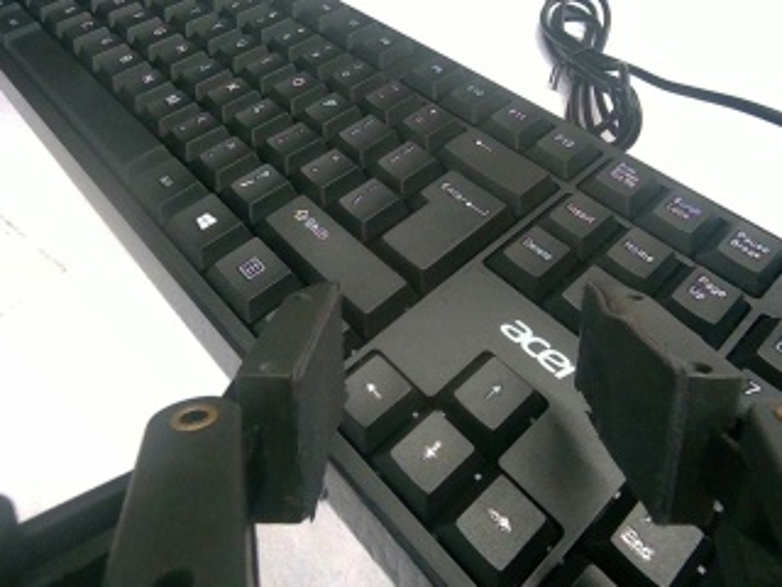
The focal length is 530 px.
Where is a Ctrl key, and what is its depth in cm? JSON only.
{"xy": [252, 277], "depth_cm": 13.7}
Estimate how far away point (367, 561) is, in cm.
11.4
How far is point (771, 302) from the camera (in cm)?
13.2
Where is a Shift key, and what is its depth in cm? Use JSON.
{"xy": [318, 250], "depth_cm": 14.2}
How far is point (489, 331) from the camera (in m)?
0.13
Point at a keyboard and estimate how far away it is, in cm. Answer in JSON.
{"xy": [301, 152], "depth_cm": 16.6}
